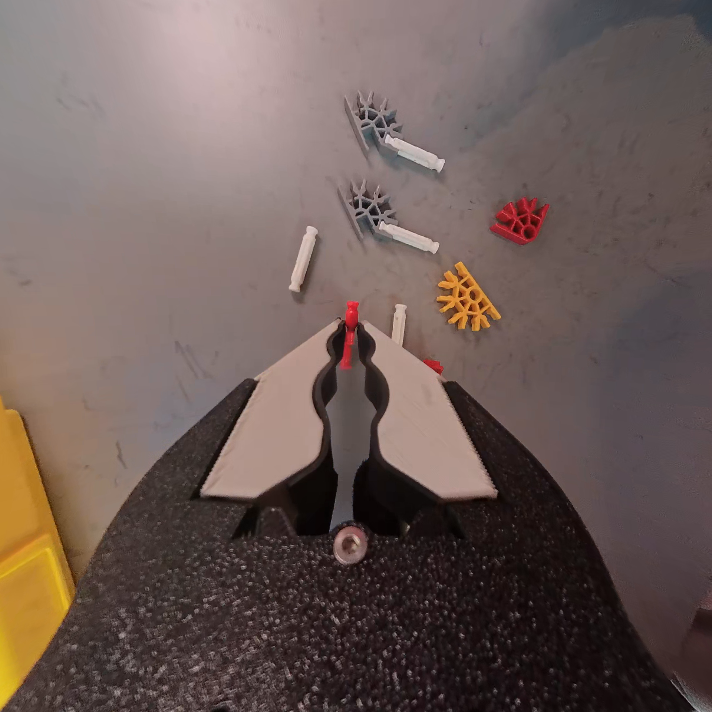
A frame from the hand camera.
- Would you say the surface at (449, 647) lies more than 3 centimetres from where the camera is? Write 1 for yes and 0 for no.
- 1
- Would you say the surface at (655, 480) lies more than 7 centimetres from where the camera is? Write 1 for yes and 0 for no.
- 1
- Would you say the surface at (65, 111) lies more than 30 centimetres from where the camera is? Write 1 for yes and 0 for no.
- 0
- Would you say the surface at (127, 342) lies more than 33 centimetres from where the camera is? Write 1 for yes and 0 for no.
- 0
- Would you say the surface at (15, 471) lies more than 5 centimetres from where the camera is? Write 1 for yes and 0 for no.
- 1
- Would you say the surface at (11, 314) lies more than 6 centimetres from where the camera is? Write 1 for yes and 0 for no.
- 1
